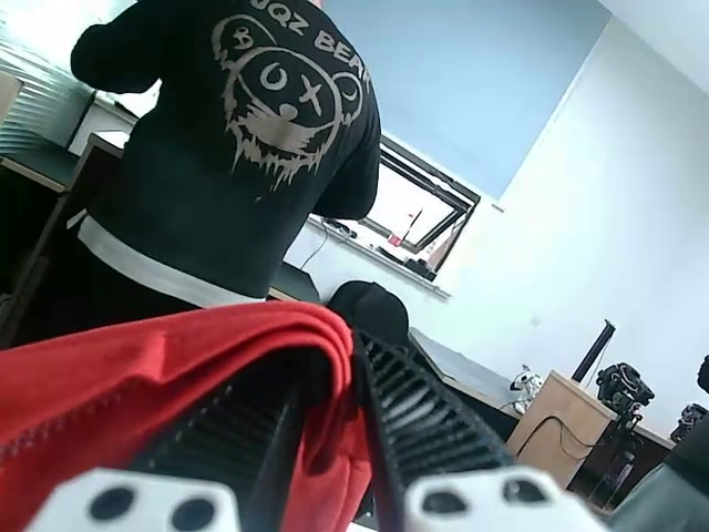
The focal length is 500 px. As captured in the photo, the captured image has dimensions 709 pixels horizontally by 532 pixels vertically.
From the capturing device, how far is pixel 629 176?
2.74 m

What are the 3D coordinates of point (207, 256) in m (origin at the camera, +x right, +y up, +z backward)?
(-0.258, 0.016, -0.816)

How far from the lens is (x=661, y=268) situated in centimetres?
288.7

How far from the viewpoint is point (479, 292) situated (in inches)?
108.27

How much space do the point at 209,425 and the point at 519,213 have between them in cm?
275.2

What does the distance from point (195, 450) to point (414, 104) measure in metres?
2.53

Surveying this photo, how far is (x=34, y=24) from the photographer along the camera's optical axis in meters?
1.72

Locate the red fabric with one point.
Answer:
(133,366)

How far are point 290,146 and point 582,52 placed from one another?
2.29 m

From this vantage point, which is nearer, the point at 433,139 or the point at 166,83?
the point at 166,83

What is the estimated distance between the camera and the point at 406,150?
2511mm

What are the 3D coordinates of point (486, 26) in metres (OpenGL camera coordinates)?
(0.588, 1.168, -2.439)

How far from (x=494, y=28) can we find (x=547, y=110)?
0.49 meters

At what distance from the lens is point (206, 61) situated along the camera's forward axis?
780 millimetres

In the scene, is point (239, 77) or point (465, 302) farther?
point (465, 302)

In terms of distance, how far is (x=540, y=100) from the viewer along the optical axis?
255.5 centimetres

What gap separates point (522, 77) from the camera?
2.52 metres

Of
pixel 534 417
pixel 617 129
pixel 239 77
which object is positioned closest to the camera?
pixel 239 77
